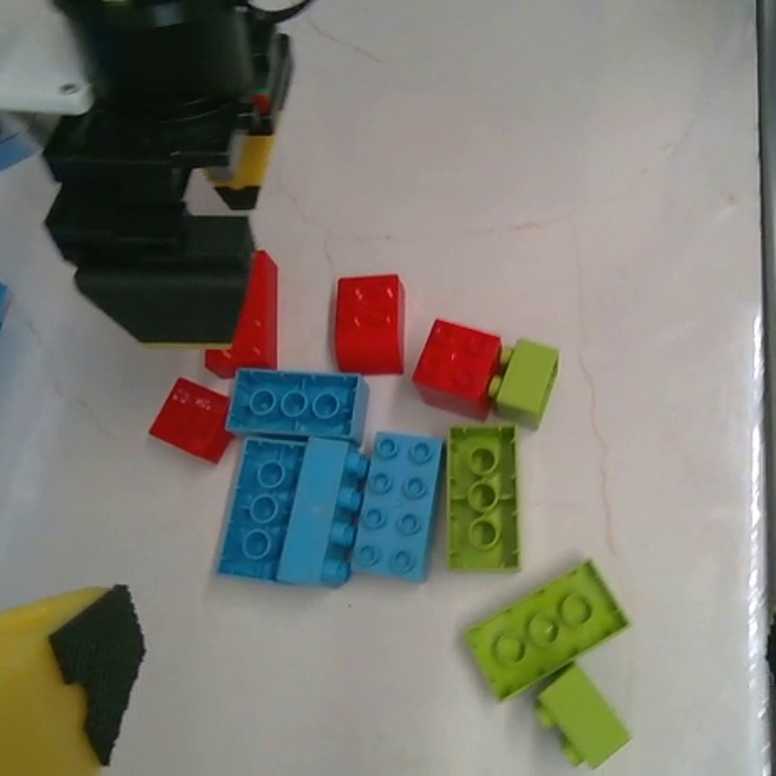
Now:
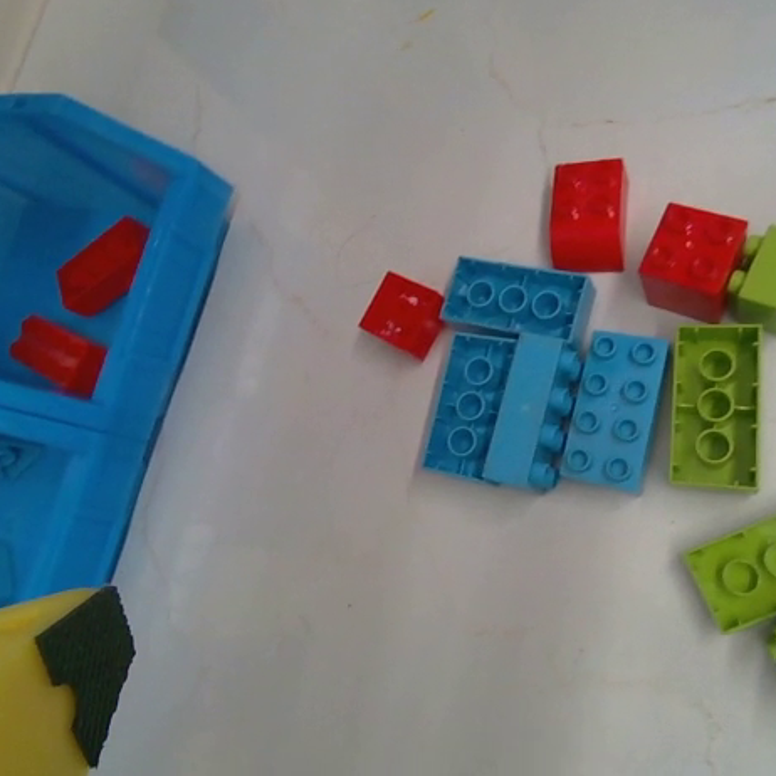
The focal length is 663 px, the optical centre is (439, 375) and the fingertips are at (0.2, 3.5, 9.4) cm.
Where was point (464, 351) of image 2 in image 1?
[257, 455]
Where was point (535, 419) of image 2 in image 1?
[325, 519]
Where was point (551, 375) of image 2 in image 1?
[339, 476]
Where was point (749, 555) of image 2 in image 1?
[517, 627]
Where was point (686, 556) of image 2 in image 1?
[465, 635]
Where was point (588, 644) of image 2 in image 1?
[384, 729]
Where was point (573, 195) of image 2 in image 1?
[355, 306]
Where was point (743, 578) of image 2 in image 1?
[513, 649]
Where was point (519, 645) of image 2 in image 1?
[320, 741]
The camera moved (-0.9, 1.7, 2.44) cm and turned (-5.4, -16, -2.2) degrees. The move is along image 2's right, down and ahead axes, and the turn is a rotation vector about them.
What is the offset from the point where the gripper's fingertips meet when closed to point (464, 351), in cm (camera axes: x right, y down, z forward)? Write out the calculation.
Match in image 1: (257, 455)
Lens distortion: small
With the camera's turn undone = (257, 455) rotated by (5.4, 16, 2.2) degrees = (446, 387)
Shift in y = 387 - 351 = 36 px
Pixels from centre = 387 - 375 = 12 px
Depth = (focal length * move down - pixels from centre * move ahead) / shift = (663 * 1.7 - 12 * 2.44) / 36 = (1127.1 - 29.28) / 36 = 1097.82 / 36 = 30.5 cm
Right of the camera = (x - centre x) * depth / focal length = (464 - 439) * 30.5 / 663 = 1.2 cm
Down from the camera = (y - centre y) * depth / focal length = (351 - 375) * 30.5 / 663 = -1.1 cm
Offset = (right, down, depth) - fingertips = (1.2, -1.1, 30.5) - (0.2, 3.5, 9.4) = (1.0, -4.6, 21.1) cm
Between the fingers? no
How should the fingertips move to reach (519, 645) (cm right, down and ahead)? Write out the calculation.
Match in image 1: (320, 741)
Lens distortion: small, but the shift is too small to rely on once the turn is undone
Depth ~ 27.7 cm
Right of the camera = (x - centre x) * depth / focal length = (519 - 439) * 27.7 / 663 = 3.3 cm
Down from the camera = (y - centre y) * depth / focal length = (645 - 375) * 27.7 / 663 = 11.3 cm
Offset = (right, down, depth) - fingertips = (3.3, 11.3, 27.7) - (0.2, 3.5, 9.4) = (3.1, 7.8, 18.3) cm
Between the fingers? no
